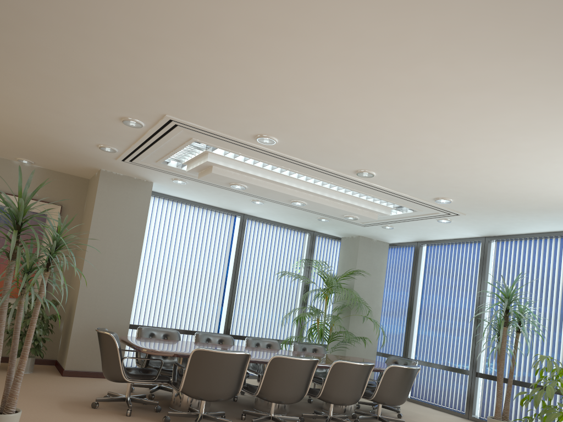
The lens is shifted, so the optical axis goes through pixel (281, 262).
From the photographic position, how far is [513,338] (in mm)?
7635

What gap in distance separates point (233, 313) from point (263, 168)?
3.81m

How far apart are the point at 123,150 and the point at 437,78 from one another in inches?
162

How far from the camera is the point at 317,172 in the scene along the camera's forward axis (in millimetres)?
5810

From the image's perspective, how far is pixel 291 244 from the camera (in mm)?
9764

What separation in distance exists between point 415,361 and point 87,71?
5954mm

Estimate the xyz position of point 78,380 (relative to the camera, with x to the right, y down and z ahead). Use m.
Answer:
(-2.81, 1.64, 6.72)

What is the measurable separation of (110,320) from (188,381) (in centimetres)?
281

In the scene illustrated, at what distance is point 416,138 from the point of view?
4.41 m

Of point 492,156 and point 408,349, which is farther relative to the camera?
point 408,349

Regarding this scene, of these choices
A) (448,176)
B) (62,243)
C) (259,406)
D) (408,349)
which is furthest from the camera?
(408,349)

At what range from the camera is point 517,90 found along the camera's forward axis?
3341 millimetres

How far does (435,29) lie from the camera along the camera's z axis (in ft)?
9.17

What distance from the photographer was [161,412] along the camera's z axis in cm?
553

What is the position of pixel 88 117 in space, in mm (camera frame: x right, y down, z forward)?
(-2004, -1511, 5043)

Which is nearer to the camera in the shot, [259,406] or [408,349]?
[259,406]

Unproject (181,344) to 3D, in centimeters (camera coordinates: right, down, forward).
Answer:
(-125, 102, 605)

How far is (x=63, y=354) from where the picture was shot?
23.7ft

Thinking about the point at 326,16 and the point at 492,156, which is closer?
the point at 326,16

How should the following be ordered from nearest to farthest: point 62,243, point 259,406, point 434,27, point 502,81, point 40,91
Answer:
point 434,27
point 502,81
point 62,243
point 40,91
point 259,406

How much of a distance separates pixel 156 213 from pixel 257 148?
3.70 metres

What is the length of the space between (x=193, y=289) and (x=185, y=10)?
20.2ft

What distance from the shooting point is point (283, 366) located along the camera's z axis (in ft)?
17.2
